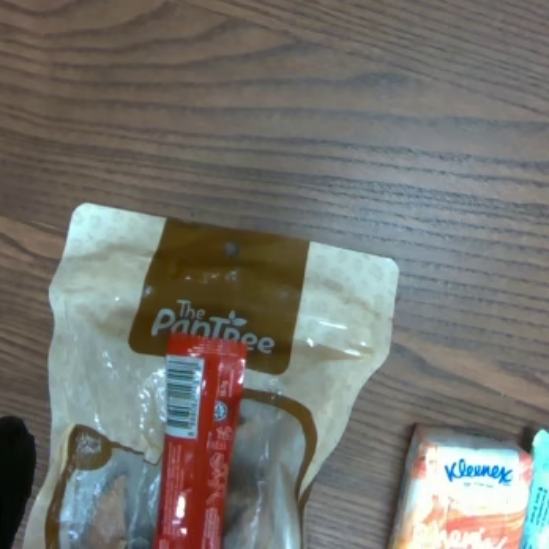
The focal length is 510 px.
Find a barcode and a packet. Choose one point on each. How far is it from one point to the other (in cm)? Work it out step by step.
Barcode: pixel (182, 366), depth: about 21.2 cm
Packet: pixel (463, 502), depth: about 22.3 cm
Gap in the image plane: about 13.5 cm
Depth gap = 22.3 - 21.2 = 1.1 cm
Total distance = sqrt(gap in the image plane^2 + depth gap^2) = sqrt(13.5^2 + 1.1^2) = 13.5 cm
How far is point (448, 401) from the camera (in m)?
0.249
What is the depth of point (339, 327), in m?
0.228
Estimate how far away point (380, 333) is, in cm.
23.3
